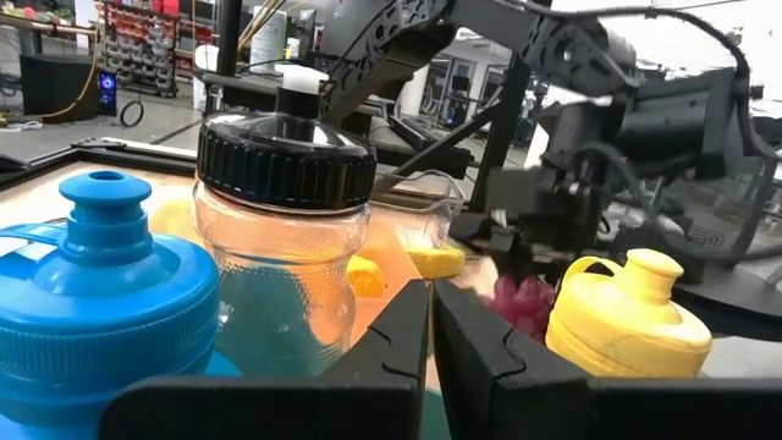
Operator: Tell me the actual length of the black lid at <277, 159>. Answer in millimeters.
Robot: Roughly 61 mm.
